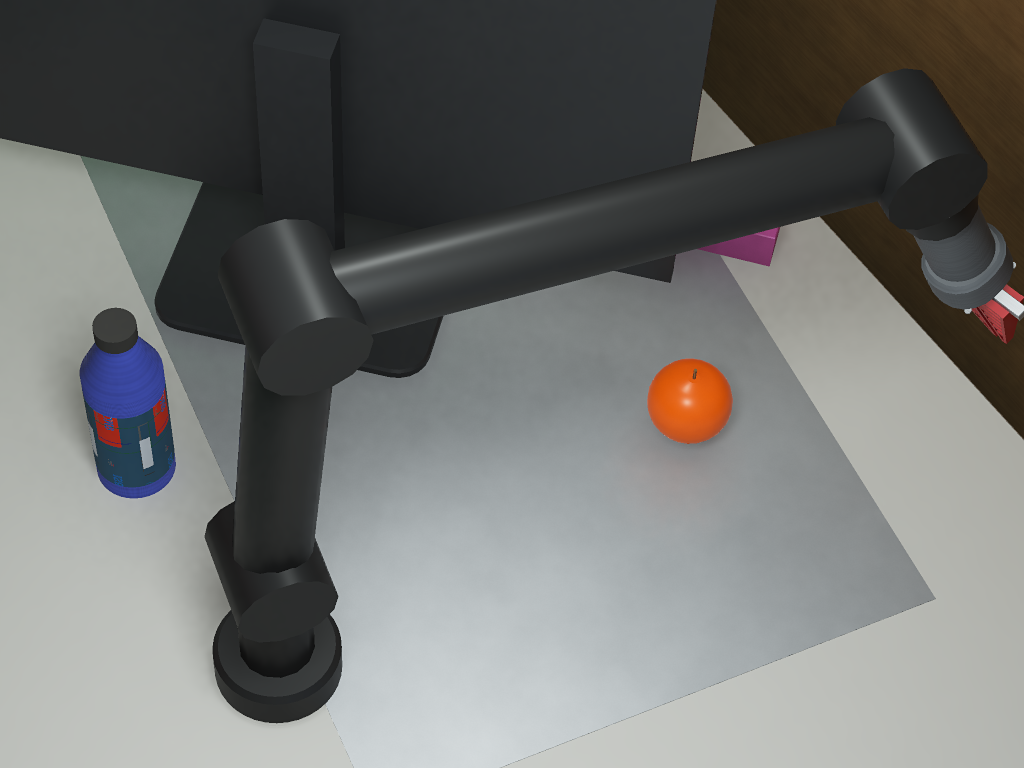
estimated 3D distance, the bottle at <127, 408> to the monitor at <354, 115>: 0.27 meters
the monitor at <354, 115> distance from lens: 1.68 meters
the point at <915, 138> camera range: 1.41 meters
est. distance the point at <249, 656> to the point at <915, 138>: 0.56 meters
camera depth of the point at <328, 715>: 1.62 meters
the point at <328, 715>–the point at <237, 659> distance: 0.08 meters
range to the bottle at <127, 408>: 1.63 meters
